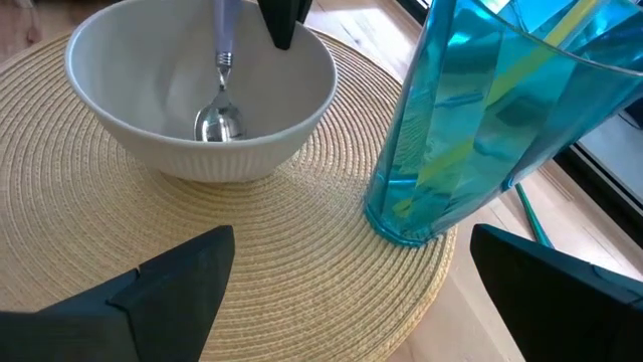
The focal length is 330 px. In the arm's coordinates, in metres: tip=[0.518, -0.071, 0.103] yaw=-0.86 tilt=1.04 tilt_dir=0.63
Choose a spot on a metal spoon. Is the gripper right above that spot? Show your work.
Metal spoon: pixel (218, 120)
Where the gripper would land: (318, 325)
Offset right in the picture ≈ -0.083 m
Offset up in the picture ≈ 0.139 m
Picture right, in the arm's axes = (cos(yaw), sin(yaw)) = (cos(-0.86), sin(-0.86)) = (0.652, -0.758)
Picture up, in the arm's axes = (-sin(yaw), cos(yaw)) = (0.758, 0.652)
Move = offset right * picture right + offset up * picture up = -0.083 * (0.652, -0.758) + 0.139 * (0.758, 0.652) = (0.051, 0.154) m
Target = tip + move = (0.518, -0.071) + (0.051, 0.154) = (0.569, 0.083) m
Length of the move = sqrt(0.051^2 + 0.154^2) = 0.162 m
Lined up (within 0.02 m)? 0.162 >= 0.02, so no
